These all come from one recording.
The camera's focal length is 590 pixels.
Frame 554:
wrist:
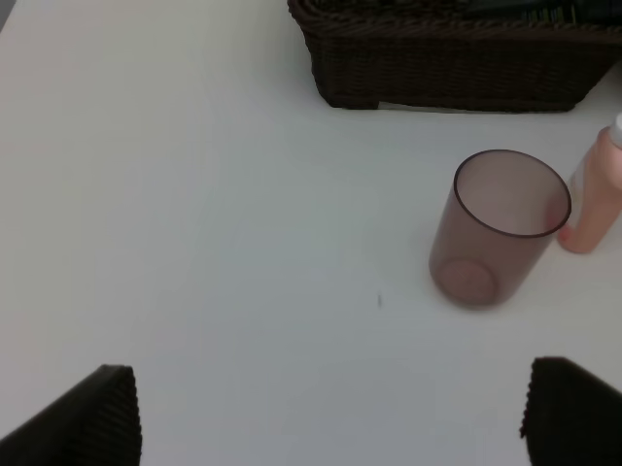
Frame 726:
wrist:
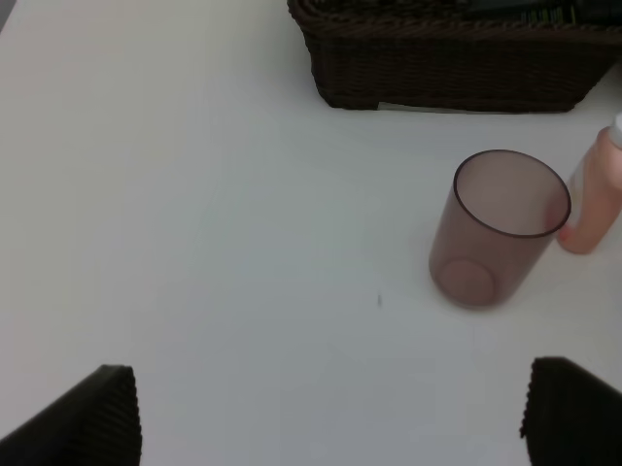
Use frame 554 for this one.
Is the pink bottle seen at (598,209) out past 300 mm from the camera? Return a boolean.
true
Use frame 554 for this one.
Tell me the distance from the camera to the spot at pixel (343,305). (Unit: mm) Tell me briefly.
It's roughly 433 mm from the lens.
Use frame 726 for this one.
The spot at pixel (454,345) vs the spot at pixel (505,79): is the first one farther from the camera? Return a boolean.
false
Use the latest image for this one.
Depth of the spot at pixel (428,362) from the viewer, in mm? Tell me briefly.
About 408 mm from the camera.
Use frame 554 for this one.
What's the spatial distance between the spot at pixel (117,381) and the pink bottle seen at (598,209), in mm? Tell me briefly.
About 410 mm.
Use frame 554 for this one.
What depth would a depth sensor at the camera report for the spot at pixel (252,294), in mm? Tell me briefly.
The spot at pixel (252,294) sits about 435 mm away.
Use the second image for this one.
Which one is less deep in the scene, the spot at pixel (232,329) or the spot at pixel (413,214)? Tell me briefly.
Looks like the spot at pixel (232,329).
